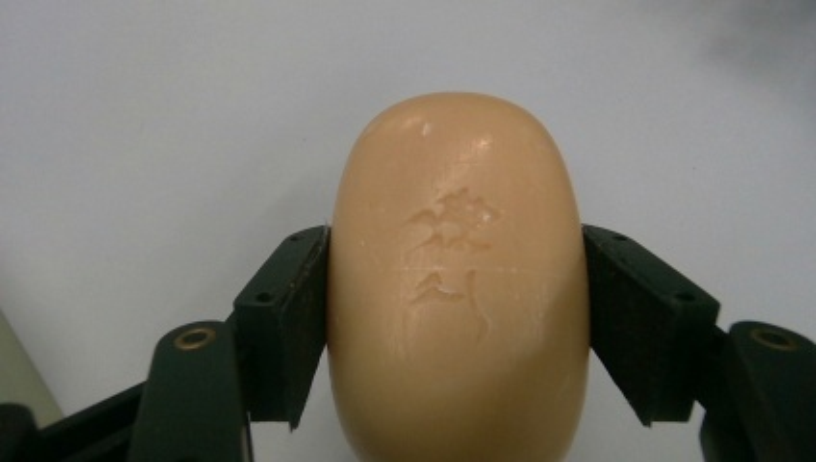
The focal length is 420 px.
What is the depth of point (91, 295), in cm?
16.5
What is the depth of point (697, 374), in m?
0.067
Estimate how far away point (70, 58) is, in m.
0.220
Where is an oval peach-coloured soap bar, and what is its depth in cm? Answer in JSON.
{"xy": [460, 297], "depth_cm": 7.6}
